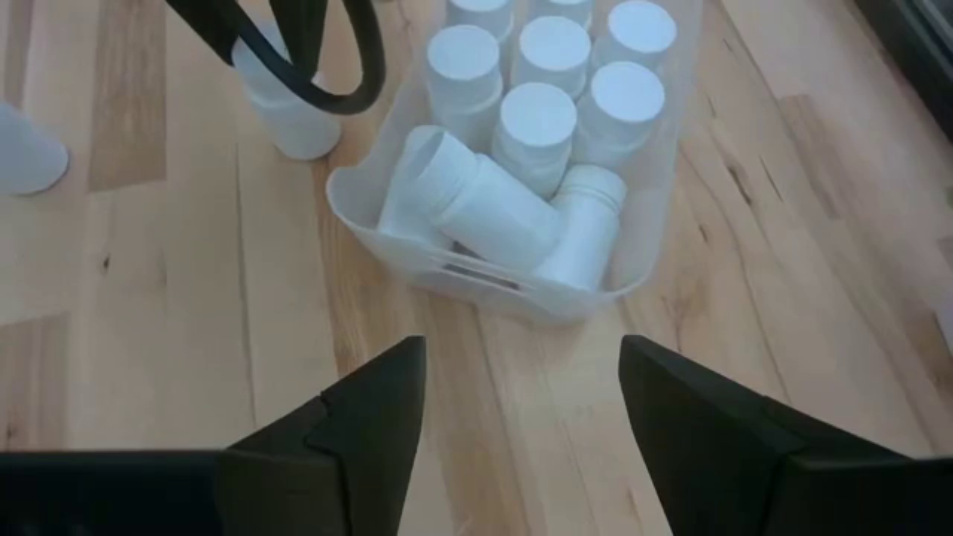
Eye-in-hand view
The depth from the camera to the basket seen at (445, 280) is 10.4 in.
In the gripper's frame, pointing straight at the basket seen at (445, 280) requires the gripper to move down.
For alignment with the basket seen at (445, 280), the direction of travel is left.
